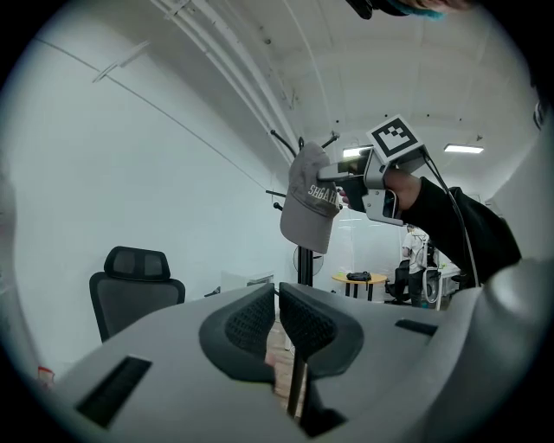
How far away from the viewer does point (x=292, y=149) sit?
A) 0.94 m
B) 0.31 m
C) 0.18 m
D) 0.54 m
D
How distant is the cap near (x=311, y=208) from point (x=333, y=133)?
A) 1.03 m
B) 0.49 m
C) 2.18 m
C
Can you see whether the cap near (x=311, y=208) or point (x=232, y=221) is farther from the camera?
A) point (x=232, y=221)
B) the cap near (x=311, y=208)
A
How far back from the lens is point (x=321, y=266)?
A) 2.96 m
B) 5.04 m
A
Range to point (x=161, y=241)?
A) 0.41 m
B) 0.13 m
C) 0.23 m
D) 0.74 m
D
